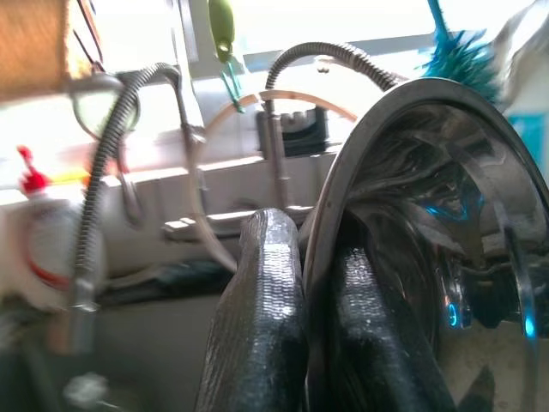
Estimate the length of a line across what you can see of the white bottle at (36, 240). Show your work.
Physical span ≈ 14.4 cm
Endpoints: (29, 301), (45, 177)
Apparent span = √((45 − 29)² + (301 − 177)²) = 125 px
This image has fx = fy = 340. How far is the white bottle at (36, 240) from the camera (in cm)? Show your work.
Depth = focal length × physical span / apparent span = 340 × 14.4 / 125 = 39.2 cm
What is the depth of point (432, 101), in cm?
10.4
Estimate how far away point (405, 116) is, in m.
0.106
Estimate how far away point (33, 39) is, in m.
0.348
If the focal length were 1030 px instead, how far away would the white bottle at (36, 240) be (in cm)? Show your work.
Depth = focal length × physical span / apparent span = 1030 × 14.4 / 125 = 118.7 cm
